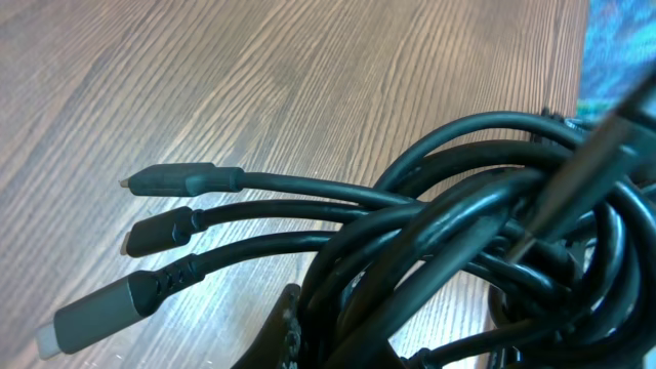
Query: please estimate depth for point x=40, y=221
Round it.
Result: 28 centimeters
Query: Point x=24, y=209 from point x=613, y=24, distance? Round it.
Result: 102 centimeters
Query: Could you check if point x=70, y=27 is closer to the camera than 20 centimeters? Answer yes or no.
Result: No
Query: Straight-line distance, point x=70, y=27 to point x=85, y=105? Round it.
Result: 10 centimeters
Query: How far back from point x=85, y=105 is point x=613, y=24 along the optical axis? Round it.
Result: 36 centimeters
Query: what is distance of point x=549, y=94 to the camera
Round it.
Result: 46 centimeters
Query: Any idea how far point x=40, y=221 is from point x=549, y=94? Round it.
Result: 61 centimeters
